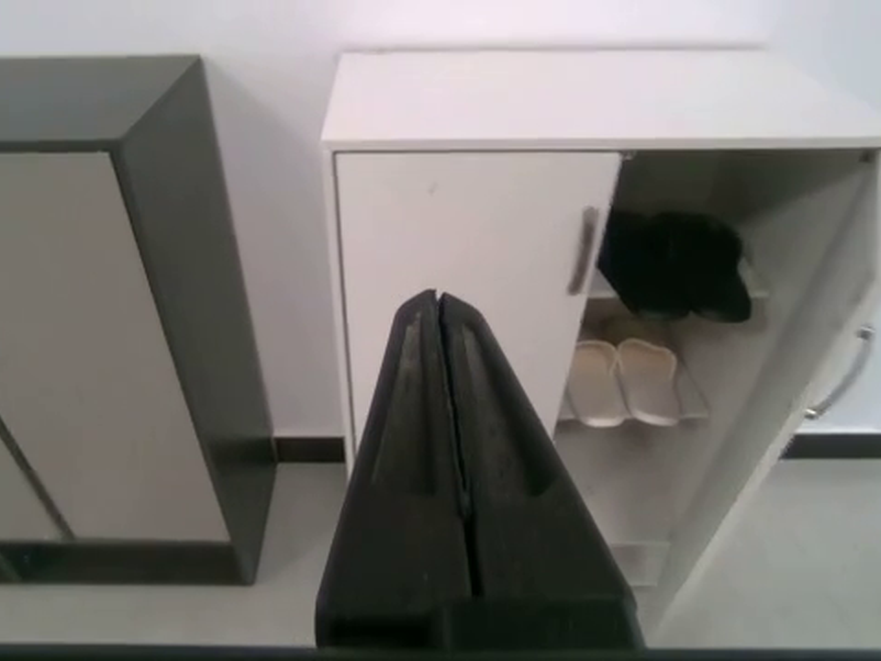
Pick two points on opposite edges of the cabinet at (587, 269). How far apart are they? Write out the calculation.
Physical size: about 51.3 cm
Edge pixels: (325, 121), (814, 397)
Size in the image = sqrt((814 - 325)^2 + (397 - 121)^2) = 562 px
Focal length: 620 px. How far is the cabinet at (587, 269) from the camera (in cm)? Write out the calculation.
Distance = focal length * physical size / size in the image = 620 * 51.3 / 562 = 56.6 cm
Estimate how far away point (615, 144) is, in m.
0.47
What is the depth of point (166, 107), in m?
0.56
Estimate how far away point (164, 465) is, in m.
0.72
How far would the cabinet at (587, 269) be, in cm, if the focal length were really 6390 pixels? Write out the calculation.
Distance = focal length * physical size / size in the image = 6390 * 51.3 / 562 = 583.3 cm
